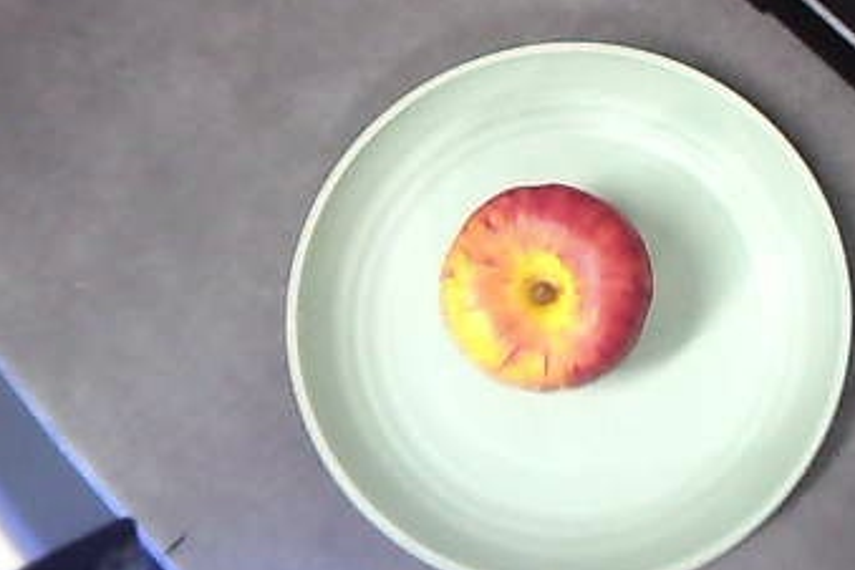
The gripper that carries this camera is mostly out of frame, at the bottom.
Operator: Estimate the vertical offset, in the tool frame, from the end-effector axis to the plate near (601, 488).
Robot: Down: 12.8 cm.
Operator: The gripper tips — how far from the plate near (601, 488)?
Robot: 27.7 cm.
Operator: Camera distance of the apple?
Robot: 35.9 cm.
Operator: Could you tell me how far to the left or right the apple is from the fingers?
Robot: Right: 0.3 cm.
